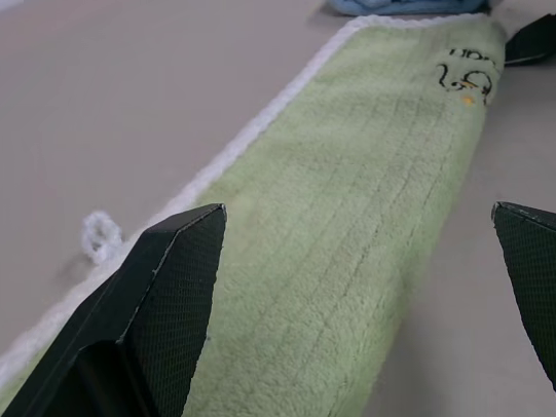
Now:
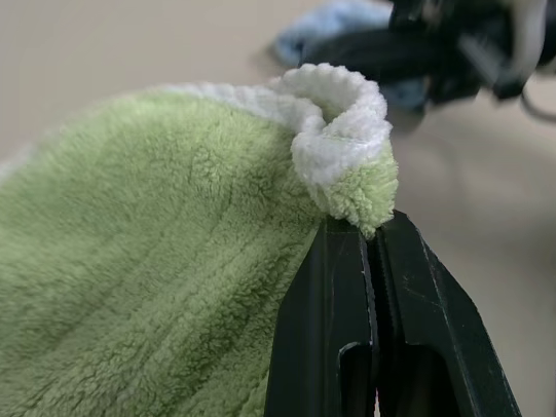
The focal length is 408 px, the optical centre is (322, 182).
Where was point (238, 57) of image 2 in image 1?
[302, 22]
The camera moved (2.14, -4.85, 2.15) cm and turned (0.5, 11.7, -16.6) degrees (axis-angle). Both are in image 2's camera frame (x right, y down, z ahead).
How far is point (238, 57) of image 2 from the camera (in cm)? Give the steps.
In image 1: (302, 22)
Lens distortion: small
Without the rotation = (302, 22) rotated by (-0.5, -11.7, 16.6) degrees = (266, 12)
Parallax in y = 12 - 57 = -45 px
Pixels from centre = 12 - 182 = -170 px
Depth = (focal length · move down - pixels from centre · move ahead) / parallax = (408 · (-4.85) - (-170) · 2.15) / (-45) = (-1978.8 - (-365.5)) / (-45) = -1613.3 / (-45) = 35.9 cm
